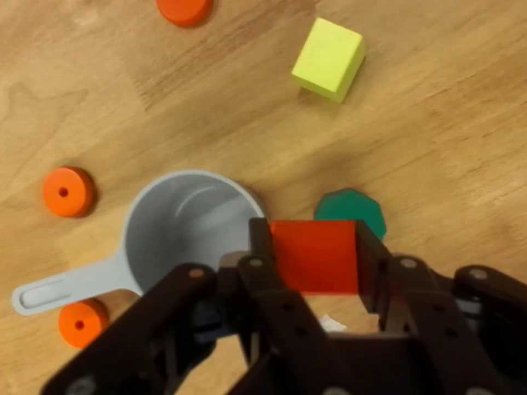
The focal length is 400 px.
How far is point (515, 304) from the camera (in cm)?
10.5
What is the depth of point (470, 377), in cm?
7.3
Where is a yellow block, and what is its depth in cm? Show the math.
Location: (329, 57)
Edges: (302, 47), (357, 72)
Size in the image = √((357 - 302)² + (72 - 47)²) = 60 px
Real size ≈ 3.7 cm
Distance from the camera = focal length · real size / size in the image = 400 · 3.7 / 60 = 24.7 cm
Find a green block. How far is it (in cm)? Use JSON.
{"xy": [350, 206], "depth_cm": 22.1}
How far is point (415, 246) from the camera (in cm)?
25.3
